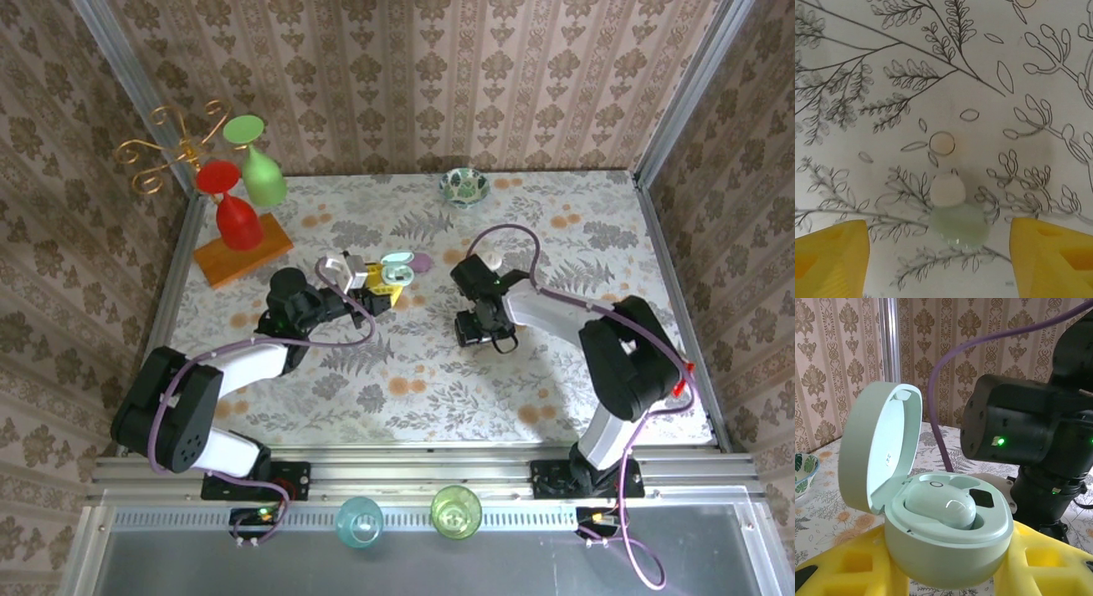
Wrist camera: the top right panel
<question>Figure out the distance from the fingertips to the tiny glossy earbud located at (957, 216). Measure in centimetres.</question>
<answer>Distance is 0.8 centimetres.</answer>
